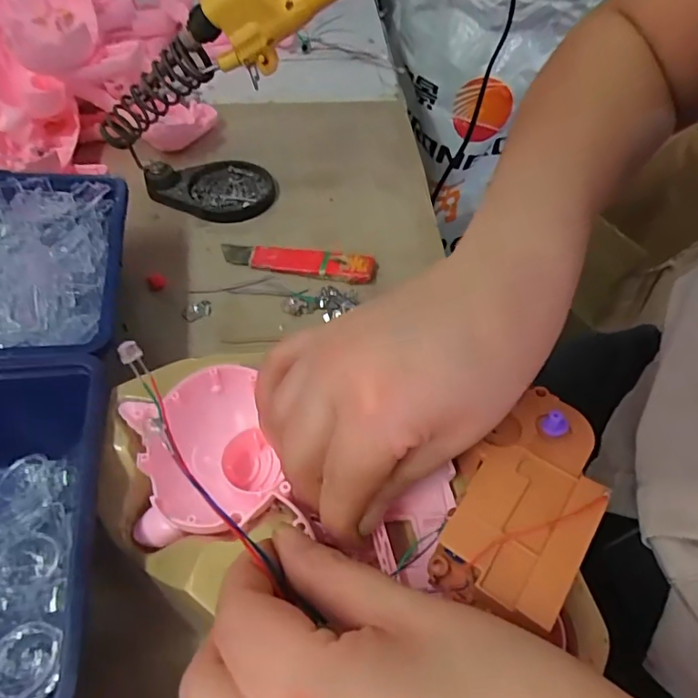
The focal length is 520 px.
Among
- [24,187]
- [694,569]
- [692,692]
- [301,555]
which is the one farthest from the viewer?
[24,187]

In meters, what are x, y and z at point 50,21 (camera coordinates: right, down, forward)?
(-0.252, -0.276, 0.438)

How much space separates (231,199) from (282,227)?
47mm

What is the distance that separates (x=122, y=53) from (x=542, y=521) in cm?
40.9

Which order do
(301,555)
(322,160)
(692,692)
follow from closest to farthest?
(301,555)
(692,692)
(322,160)

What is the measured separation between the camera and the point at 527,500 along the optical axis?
0.19 m

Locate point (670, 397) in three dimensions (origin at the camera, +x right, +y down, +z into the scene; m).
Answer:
(0.147, 0.022, 0.238)

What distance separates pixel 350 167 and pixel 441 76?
14.81 inches

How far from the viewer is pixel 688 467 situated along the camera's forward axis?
0.22m

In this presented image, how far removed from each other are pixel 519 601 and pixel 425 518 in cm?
6.0

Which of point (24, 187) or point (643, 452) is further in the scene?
point (24, 187)

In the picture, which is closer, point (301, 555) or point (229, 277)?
point (301, 555)

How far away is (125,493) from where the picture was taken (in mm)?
217

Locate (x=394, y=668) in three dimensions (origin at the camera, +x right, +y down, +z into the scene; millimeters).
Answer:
(10, 72, 117)

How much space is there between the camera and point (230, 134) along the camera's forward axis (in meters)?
0.45

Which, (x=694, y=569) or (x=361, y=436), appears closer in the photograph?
(x=361, y=436)

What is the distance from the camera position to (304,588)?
0.15m

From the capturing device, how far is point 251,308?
331 millimetres

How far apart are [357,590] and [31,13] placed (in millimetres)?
520

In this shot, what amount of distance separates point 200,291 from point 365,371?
8.22 inches

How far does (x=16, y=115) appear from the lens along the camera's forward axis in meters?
0.39

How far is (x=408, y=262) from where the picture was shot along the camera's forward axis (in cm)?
35.8

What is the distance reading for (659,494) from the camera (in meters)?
0.22
